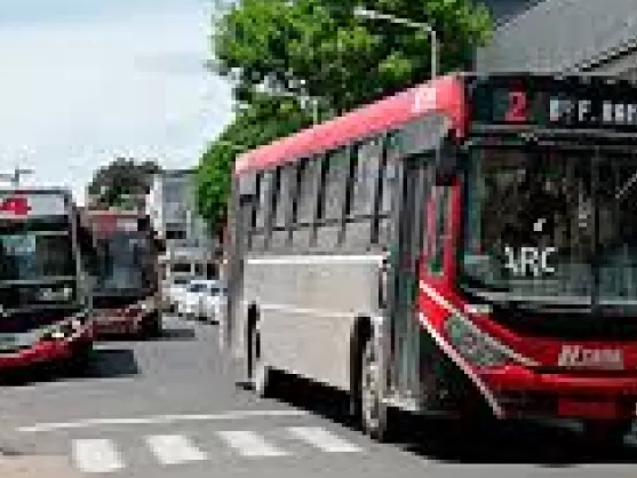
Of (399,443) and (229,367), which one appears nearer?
(399,443)

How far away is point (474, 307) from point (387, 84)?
53664 millimetres

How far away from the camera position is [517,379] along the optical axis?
16143 millimetres

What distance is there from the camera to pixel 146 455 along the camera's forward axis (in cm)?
1800

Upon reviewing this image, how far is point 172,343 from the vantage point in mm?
44639

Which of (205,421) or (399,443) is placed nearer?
(399,443)

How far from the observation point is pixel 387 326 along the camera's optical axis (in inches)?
695

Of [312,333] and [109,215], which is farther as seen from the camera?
[109,215]

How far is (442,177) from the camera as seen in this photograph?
16176mm

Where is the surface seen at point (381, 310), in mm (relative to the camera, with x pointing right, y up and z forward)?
(562, -638, 17947)

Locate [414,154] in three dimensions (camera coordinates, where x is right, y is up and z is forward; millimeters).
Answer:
(839, 734, 17554)

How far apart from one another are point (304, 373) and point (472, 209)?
5.98 metres

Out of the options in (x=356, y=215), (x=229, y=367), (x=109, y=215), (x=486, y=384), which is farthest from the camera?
(x=109, y=215)

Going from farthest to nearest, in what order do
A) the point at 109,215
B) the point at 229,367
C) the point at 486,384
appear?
the point at 109,215 > the point at 229,367 > the point at 486,384

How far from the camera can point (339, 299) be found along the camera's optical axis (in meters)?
19.9

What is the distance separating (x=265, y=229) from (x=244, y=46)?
48.4 metres

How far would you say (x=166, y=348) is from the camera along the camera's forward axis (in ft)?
138

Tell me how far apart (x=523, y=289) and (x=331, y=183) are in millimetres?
5110

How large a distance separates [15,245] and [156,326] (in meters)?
17.9

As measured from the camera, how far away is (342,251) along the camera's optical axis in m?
19.9

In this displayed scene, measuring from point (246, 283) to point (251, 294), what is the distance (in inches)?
15.5

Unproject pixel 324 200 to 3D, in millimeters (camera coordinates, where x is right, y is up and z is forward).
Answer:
(60, 405, 21255)

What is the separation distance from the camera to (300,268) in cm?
2206
